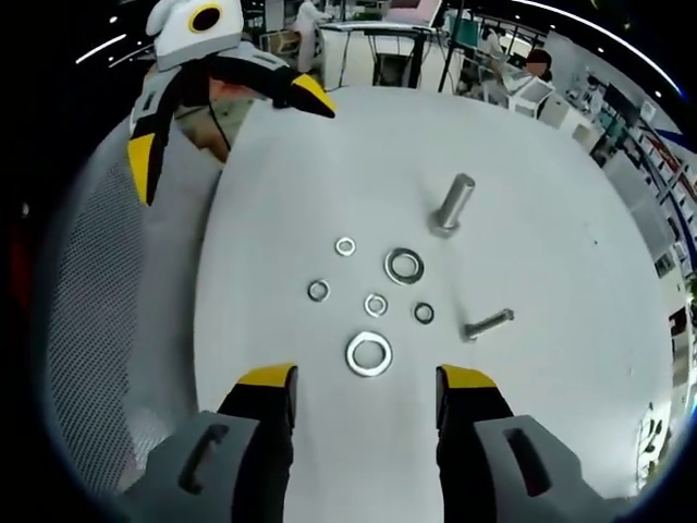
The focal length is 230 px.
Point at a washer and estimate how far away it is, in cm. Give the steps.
Position in the image: (364, 337)
Endpoints: (346, 354), (392, 354)
Size in pixels = 392 - 346 = 46 px
Real size: about 3.4 cm
Depth = focal length * real size / size in pixels = 230 * 3.4 / 46 = 17.0 cm
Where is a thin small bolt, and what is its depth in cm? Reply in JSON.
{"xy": [473, 331], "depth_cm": 16.0}
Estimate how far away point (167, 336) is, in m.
0.151
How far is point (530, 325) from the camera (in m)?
0.176
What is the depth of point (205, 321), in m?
0.168
